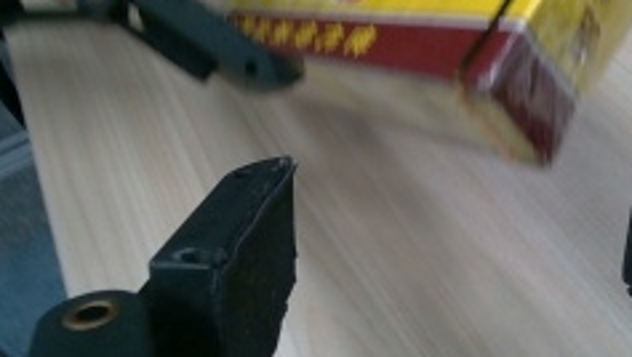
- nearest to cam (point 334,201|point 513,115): Point 513,115.
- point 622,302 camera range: 15.7 cm.
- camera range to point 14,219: 112.2 cm.
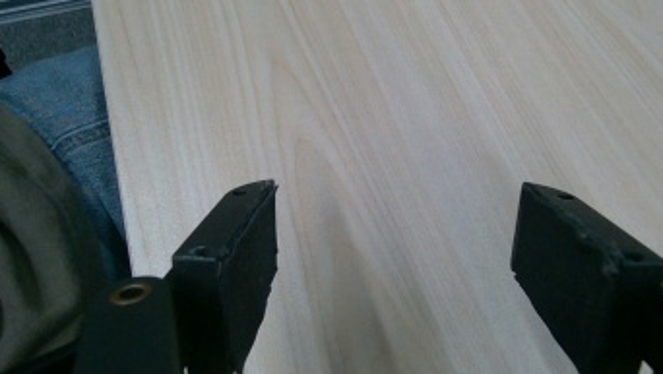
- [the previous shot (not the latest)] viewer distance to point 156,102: 25.3 cm.
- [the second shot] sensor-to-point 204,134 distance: 16.6 cm.
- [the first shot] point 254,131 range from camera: 23.0 cm.
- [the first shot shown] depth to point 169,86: 25.6 cm.
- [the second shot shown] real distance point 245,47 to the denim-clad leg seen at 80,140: 15.0 cm.
